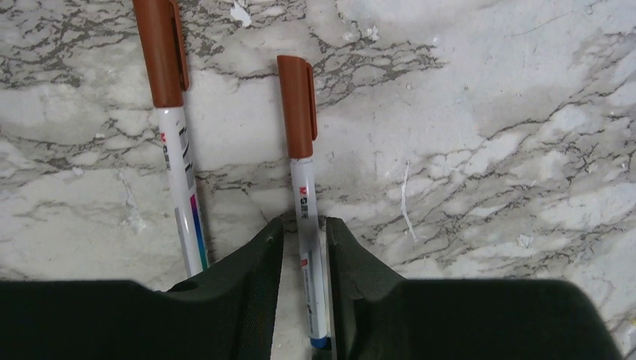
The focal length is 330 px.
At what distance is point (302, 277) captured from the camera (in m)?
0.166

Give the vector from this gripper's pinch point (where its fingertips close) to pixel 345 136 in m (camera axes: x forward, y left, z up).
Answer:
(0.001, -0.018, 0.041)

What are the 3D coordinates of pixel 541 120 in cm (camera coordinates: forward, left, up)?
(17.0, -11.6, 3.4)

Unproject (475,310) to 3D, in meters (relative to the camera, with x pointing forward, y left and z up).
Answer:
(0.032, -0.015, -0.013)

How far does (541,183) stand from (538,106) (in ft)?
0.144

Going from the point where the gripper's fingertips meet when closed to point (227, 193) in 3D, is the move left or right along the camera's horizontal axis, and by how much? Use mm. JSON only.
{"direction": "left", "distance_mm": 35}

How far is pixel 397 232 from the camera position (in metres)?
0.171

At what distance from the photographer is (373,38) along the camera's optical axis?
141 millimetres

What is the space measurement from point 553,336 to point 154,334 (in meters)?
0.043

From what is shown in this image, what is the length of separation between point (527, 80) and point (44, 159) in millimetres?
220

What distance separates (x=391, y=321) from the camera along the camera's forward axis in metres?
0.038

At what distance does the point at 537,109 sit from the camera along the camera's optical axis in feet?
0.549

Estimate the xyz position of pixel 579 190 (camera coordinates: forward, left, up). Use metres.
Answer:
(0.188, -0.151, -0.004)

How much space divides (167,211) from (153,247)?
0.061 ft

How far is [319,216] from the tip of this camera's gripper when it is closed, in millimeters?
12

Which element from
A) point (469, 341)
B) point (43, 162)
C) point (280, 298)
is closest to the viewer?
point (469, 341)

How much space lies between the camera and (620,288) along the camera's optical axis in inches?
8.62

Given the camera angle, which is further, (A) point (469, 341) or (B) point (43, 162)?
(B) point (43, 162)

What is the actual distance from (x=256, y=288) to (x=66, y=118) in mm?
107

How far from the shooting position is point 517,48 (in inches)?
6.12

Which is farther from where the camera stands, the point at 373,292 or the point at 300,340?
the point at 300,340

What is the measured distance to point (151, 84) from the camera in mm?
121

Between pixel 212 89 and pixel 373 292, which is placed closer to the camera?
pixel 373 292

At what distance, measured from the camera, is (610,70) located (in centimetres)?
17.0

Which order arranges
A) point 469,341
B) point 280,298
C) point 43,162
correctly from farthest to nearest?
1. point 280,298
2. point 43,162
3. point 469,341

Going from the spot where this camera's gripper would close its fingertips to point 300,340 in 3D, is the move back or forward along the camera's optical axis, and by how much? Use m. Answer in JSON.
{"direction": "forward", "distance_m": 0.028}

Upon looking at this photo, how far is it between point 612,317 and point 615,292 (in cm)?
2.1
